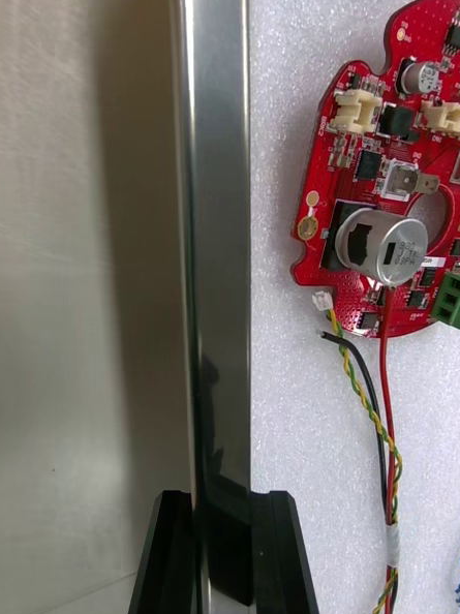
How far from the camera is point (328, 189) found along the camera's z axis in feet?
0.425

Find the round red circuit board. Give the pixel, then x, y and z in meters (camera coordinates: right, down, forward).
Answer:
(403, 182), at (0.060, -0.043, 0.141)

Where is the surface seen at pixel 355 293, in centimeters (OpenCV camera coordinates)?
(4.5, -0.5, 14.7)

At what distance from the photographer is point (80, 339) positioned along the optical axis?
0.340ft

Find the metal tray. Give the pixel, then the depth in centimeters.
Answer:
[210,232], 6.8 centimeters

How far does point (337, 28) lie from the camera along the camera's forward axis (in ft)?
0.384

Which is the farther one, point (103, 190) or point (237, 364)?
point (103, 190)

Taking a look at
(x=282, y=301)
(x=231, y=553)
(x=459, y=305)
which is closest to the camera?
(x=231, y=553)

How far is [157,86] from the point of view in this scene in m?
0.097

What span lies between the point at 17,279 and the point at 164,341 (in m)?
0.041

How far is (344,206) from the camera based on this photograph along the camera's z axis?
132 millimetres

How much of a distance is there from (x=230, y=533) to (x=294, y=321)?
0.073 metres

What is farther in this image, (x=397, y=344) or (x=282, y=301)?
(x=397, y=344)

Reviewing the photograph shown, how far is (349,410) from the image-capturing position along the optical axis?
0.166 meters

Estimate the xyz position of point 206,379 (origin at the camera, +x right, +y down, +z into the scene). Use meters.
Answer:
(-0.004, 0.013, 0.075)

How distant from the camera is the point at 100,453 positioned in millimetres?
114

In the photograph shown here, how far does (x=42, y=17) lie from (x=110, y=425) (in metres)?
0.098

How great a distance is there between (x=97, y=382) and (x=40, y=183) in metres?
0.052

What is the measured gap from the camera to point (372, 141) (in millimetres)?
131
